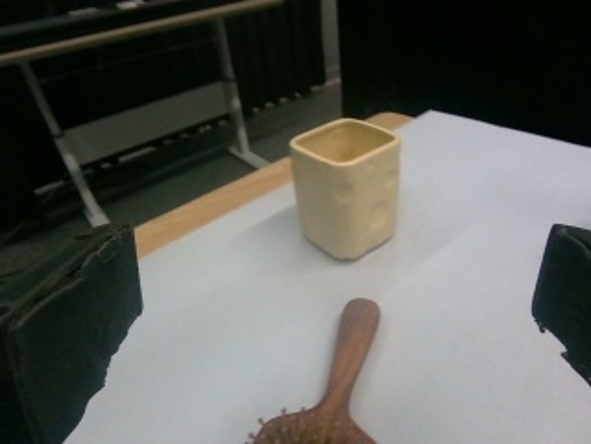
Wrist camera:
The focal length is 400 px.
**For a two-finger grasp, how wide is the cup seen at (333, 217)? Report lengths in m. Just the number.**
0.098

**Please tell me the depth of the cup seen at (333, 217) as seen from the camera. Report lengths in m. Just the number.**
0.365

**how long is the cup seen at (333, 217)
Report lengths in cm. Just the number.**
13.8

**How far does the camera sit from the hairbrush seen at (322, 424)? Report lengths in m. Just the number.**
0.247

